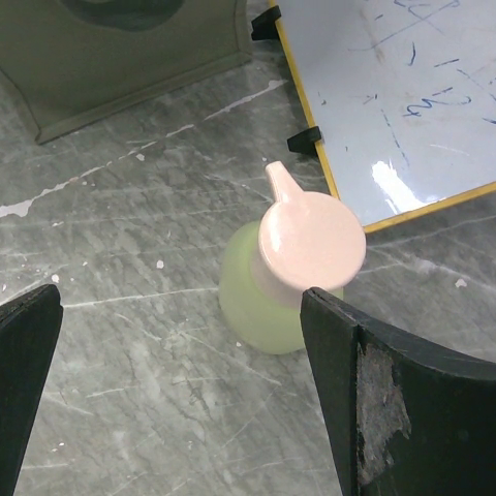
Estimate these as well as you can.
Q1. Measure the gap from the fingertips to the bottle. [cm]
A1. 6.2 cm.

